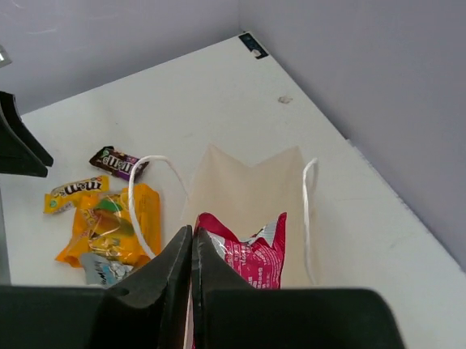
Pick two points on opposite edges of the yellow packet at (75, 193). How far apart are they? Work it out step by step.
Physical span ≈ 12.6 cm
Endpoints: (44, 205), (107, 181)
Span in pixels = √((107 − 44)² + (205 − 181)²) = 67 px
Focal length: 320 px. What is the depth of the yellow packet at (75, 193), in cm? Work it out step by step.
Depth = focal length × physical span / span in pixels = 320 × 12.6 / 67 = 60.2 cm
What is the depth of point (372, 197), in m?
0.584
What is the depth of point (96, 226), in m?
0.521
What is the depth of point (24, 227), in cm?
61.6
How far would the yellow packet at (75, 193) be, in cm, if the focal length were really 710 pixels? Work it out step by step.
Depth = focal length × physical span / span in pixels = 710 × 12.6 / 67 = 133.5 cm
